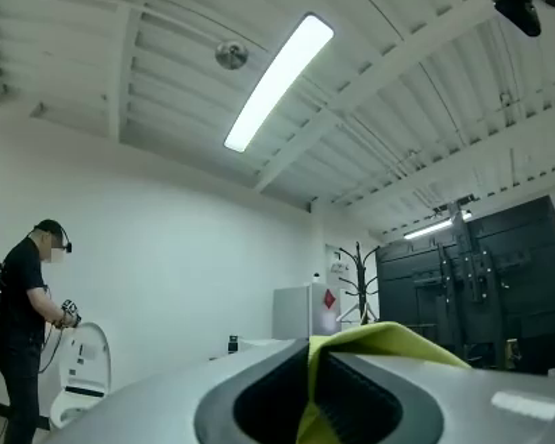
depth from camera for point [367, 116]
Give it in meters. A rough figure will do. Reply in plain English. The camera is separated from point [367, 116] by 1.7 m.
What depth would a depth sensor at the camera report for point [401, 308], in meters? A rough figure will do. Reply in plain English. In camera coordinates, point [401, 308] has a depth of 1.1 m.
Say which is more distant from the camera: point [365, 288] or point [151, 288]. Reply in plain English. Comparing how far point [365, 288] and point [151, 288] are from the camera, the farther is point [151, 288].
Is it the case that point [288, 298] is closer to the camera than point [396, 72]? (yes/no) no
What depth would a depth sensor at the camera report for point [465, 88], in meters? A rough figure will do. Reply in plain English. The camera is separated from point [465, 88] by 1.2 m.
Estimate how far point [401, 308] lies from point [396, 72] in the physical scene. Give it in meters. A rough figure will do. Reply in plain English. In the real scene, point [396, 72] and point [401, 308] are separated by 1.6 m, point to point.
I want to know how far point [151, 288] is from point [365, 288]. Give it in meters. A rough figure will do. Reply in plain English. A straight line from point [151, 288] to point [365, 288] would be 1.8 m long.
How far off is point [288, 298] from point [465, 88], in meters? A rough figure will do. Reply in plain English. The segment joining point [465, 88] and point [288, 298] has a length of 2.6 m.
